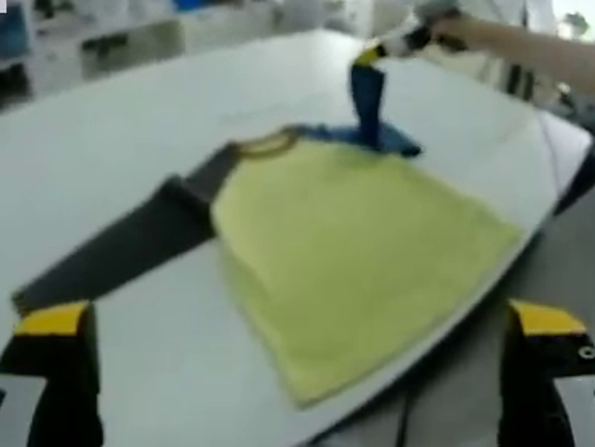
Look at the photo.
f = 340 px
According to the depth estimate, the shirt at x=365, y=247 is 42.2 cm from the camera.
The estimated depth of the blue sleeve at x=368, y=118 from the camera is 52.8 cm.
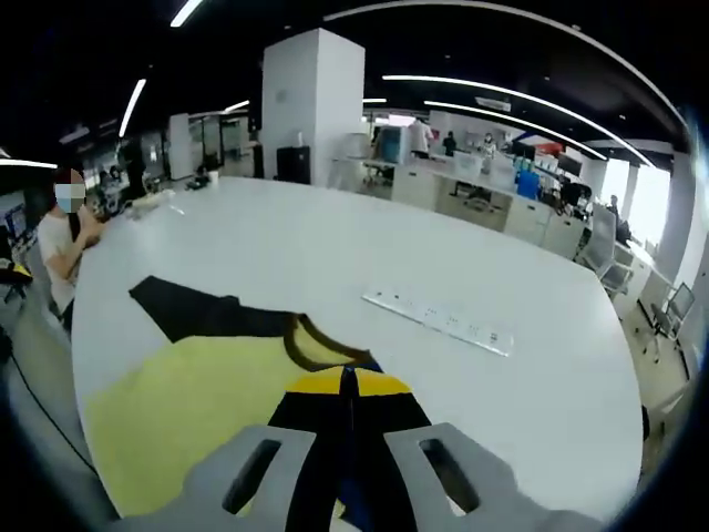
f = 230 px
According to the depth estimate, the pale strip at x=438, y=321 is 37.9 cm from the camera.
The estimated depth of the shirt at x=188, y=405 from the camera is 21.4 cm.
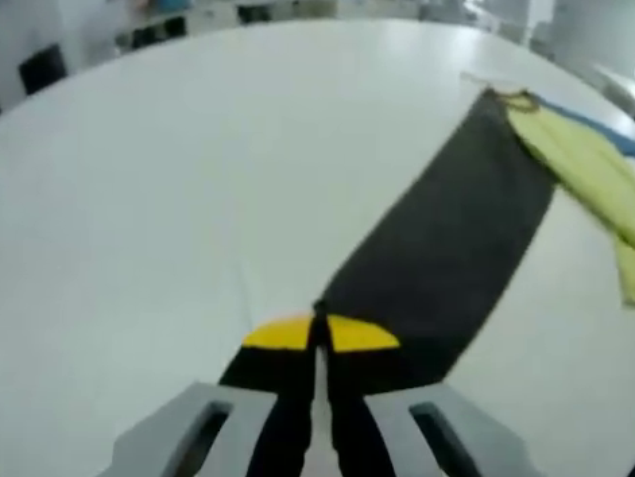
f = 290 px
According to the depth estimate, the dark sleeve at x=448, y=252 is 18.5 cm from the camera.
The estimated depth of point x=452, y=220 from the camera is 20.4 cm.
